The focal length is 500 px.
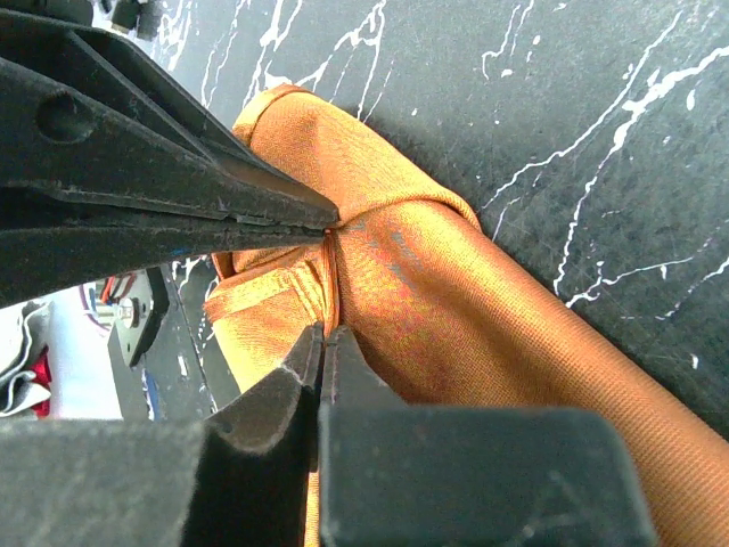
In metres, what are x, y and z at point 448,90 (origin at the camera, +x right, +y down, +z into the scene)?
(0.022, -0.048, 0.131)

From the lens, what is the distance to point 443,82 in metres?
0.13

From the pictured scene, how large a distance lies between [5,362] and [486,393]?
58.3 centimetres

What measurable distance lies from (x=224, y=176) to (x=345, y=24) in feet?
0.28

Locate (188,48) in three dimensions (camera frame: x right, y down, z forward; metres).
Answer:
(-0.097, -0.123, 0.268)

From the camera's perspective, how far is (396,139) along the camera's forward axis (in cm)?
14.5

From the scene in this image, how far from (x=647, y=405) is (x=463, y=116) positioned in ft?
0.26

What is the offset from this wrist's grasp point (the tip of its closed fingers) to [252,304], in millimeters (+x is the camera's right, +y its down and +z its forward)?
(-26, -8, 18)

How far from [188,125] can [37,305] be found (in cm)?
53.4

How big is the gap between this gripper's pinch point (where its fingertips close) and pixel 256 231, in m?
0.04

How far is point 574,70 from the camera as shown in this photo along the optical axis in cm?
10.6

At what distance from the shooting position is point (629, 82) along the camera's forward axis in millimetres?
98

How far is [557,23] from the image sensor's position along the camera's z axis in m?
0.11

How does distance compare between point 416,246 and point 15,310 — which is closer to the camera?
point 416,246

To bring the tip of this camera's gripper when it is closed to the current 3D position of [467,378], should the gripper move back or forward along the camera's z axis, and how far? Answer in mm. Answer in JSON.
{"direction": "back", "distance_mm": 32}

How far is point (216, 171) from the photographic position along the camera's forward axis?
111 millimetres

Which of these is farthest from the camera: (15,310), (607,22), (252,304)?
(15,310)

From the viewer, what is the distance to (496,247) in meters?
0.12

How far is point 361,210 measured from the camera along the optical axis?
0.447 feet

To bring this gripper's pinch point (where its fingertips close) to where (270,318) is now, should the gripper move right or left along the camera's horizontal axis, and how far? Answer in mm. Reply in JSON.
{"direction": "left", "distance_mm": 20}

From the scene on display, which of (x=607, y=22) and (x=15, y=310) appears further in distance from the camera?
(x=15, y=310)

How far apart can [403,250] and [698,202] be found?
0.06 metres

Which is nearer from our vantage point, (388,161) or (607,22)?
(607,22)

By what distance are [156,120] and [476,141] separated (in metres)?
0.08

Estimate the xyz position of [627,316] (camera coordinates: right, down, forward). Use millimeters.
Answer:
(51, 8, 97)

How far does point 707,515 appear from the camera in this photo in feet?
0.25

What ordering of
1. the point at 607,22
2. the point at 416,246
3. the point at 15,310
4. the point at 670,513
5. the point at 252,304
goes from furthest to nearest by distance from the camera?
1. the point at 15,310
2. the point at 252,304
3. the point at 416,246
4. the point at 607,22
5. the point at 670,513
